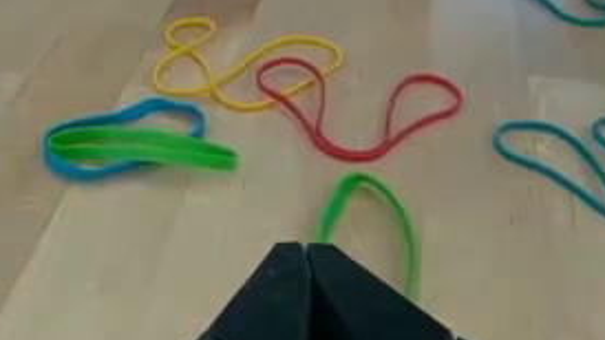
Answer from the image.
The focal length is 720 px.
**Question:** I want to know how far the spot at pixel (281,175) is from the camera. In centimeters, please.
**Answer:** 29.7 centimeters

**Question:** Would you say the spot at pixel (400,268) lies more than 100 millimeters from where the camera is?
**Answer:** yes

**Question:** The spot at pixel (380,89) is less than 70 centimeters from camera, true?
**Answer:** yes

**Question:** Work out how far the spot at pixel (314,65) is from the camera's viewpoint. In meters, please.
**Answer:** 0.358 meters

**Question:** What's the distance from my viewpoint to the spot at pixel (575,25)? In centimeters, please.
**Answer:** 40.6 centimeters

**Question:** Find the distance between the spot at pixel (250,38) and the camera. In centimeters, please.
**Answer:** 37.0 centimeters

